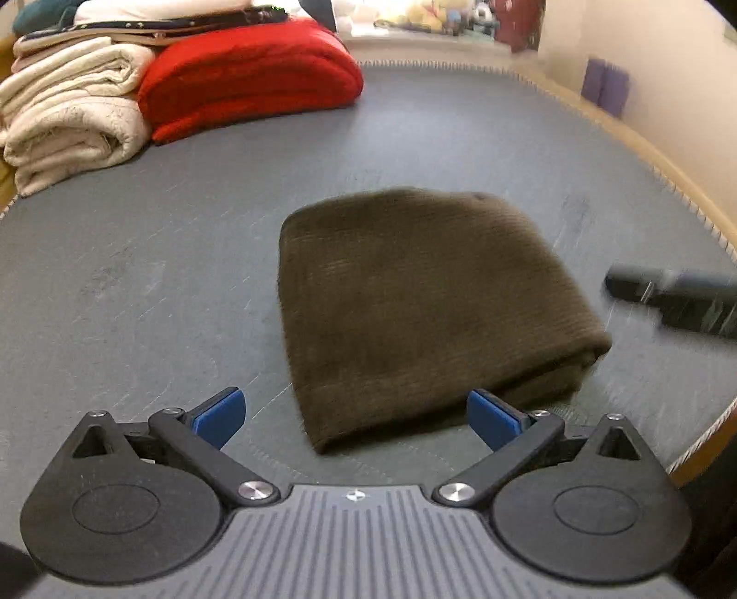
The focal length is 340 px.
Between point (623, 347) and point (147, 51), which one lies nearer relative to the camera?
point (623, 347)

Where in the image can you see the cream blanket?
(74, 120)

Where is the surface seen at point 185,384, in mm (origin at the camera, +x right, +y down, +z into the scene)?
(-190, 85, 338)

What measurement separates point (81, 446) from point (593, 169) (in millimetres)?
967

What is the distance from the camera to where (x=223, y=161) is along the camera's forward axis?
652mm

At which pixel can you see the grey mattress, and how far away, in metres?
(138, 258), 0.468 metres

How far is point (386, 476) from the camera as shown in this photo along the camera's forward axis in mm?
281

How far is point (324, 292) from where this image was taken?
0.323 metres

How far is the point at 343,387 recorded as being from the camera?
28.4 cm

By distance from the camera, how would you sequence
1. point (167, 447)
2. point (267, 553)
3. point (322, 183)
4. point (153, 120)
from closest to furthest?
point (267, 553) < point (167, 447) < point (322, 183) < point (153, 120)

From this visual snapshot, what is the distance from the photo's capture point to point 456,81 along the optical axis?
1.056 metres

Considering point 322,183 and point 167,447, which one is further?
point 322,183

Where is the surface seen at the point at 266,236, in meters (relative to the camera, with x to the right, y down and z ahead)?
(-0.136, -0.105, 0.489)

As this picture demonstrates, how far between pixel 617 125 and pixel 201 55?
50.56 inches

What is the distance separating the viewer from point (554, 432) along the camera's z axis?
0.264ft

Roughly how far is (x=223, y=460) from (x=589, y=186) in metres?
0.819

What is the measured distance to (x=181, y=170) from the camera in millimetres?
642

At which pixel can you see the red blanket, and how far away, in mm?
[249, 79], 684 mm

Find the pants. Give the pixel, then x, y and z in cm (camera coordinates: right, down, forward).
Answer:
(424, 314), at (6.0, 0.6, 31.7)

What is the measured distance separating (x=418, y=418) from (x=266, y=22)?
0.996 meters

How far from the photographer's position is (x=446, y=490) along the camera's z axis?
6.1 cm
